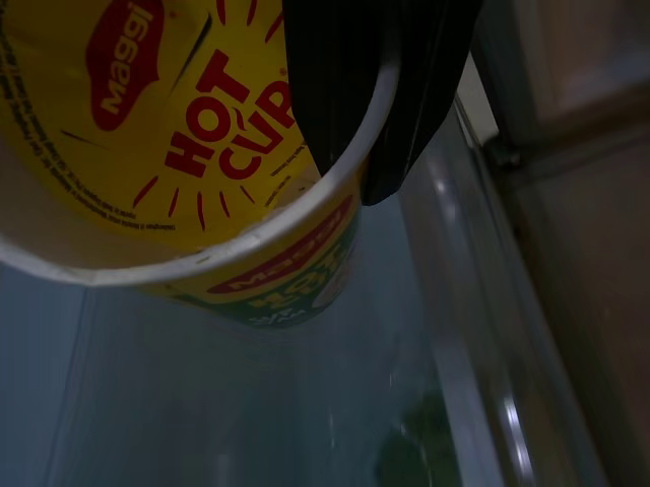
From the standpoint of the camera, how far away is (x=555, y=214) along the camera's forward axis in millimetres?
413

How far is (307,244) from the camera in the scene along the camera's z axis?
7.1 cm

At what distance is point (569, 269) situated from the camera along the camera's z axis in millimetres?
392

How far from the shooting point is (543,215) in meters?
0.42

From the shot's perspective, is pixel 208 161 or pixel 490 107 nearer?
pixel 208 161

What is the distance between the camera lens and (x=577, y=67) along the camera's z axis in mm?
346

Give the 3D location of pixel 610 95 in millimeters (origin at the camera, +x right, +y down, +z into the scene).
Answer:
(252, -137, 352)

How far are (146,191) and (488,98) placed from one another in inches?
14.65

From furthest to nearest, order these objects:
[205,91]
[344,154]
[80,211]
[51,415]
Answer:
[51,415] → [205,91] → [80,211] → [344,154]

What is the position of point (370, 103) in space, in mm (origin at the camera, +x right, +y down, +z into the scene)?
(7, -24, 64)

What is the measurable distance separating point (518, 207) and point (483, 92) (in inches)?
5.09

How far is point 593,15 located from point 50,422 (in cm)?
50.8

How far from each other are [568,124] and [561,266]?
0.455ft

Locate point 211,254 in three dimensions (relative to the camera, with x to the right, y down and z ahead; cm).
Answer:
(-1.7, 0.0, 6.2)

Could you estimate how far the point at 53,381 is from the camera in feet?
0.97

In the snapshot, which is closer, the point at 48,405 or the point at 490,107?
the point at 48,405

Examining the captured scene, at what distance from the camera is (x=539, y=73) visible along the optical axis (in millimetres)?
351

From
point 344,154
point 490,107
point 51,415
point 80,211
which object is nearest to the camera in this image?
point 344,154

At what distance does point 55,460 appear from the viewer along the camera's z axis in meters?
0.27

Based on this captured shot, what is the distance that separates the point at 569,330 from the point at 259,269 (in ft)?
1.30

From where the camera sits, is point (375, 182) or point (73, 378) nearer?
point (375, 182)

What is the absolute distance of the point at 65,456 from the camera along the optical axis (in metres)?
0.28
